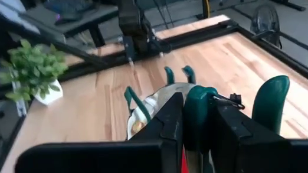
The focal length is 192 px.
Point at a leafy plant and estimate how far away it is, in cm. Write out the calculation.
Pixel: (33, 70)
Edges: (26, 102), (38, 44)
Size in the image = √((38 - 26)² + (102 - 44)²) = 59 px
True size ≈ 14.8 cm
Depth = focal length · true size / size in the image = 192 · 14.8 / 59 = 48.2 cm
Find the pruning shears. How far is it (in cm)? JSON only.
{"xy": [272, 99], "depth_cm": 7.2}
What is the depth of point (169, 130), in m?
0.063
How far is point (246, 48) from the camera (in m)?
0.635
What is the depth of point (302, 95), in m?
0.444
